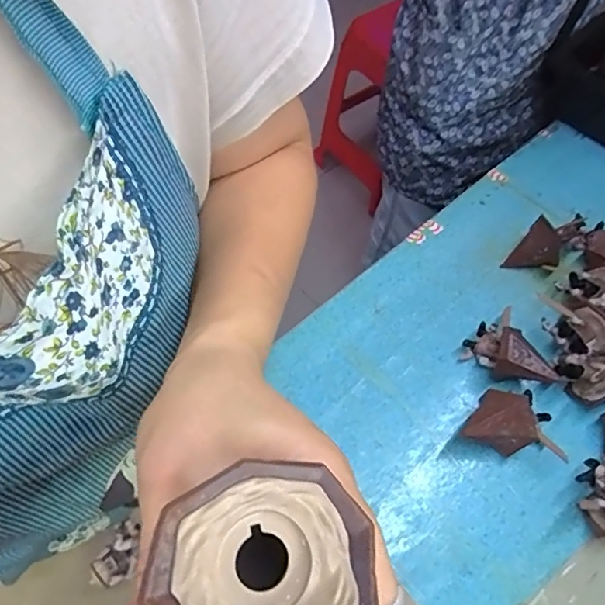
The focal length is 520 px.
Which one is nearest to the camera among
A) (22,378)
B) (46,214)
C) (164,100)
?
(22,378)

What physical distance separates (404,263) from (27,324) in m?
0.574

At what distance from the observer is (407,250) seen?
70.1cm

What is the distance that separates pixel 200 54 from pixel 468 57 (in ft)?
2.196

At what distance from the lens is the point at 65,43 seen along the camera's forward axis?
6.94 inches

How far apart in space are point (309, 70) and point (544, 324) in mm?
462

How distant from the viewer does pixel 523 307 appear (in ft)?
2.076

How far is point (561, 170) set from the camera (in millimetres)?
777

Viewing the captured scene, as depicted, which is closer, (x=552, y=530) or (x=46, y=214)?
(x=46, y=214)

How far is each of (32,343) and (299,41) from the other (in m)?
0.199

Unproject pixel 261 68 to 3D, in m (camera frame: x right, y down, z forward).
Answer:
(-0.021, -0.120, 0.268)

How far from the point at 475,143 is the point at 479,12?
227 mm

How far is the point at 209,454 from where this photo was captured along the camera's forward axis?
174 millimetres

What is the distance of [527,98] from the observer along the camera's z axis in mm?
868

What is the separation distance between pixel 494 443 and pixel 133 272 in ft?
1.439

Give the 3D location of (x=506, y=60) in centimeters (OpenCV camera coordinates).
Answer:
(30.3, -35.9, 77.4)

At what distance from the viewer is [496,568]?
50.5 cm

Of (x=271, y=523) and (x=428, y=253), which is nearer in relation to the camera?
(x=271, y=523)

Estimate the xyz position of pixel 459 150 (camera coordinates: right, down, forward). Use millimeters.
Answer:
(275, -265, 913)

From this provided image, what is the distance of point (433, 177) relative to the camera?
96.8cm

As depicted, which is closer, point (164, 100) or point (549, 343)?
point (164, 100)

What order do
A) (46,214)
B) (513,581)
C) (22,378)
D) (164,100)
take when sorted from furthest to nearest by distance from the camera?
(513,581) → (164,100) → (46,214) → (22,378)

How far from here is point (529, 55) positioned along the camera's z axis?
2.509ft
